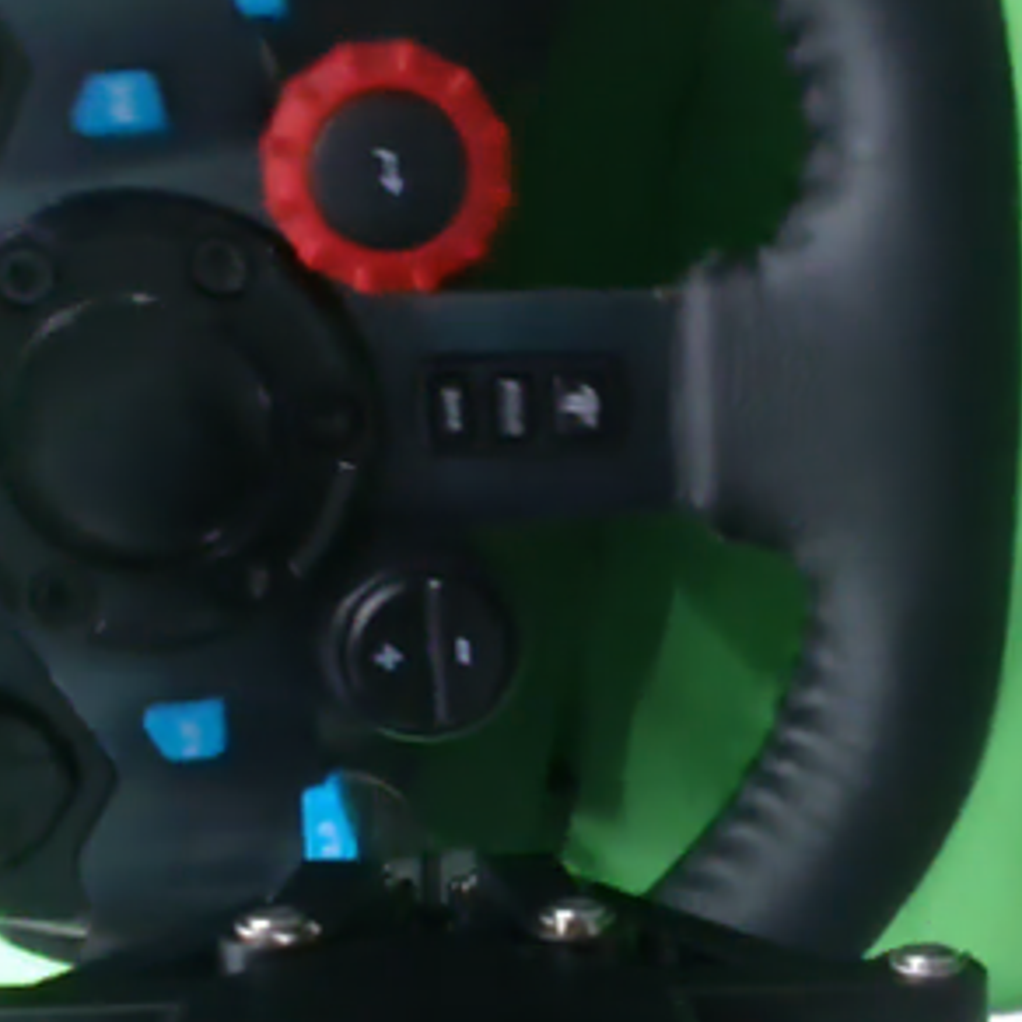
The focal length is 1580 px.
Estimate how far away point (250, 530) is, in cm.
23.0
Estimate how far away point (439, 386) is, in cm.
23.0
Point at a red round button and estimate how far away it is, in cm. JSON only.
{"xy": [365, 75], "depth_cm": 21.8}
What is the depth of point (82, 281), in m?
0.223
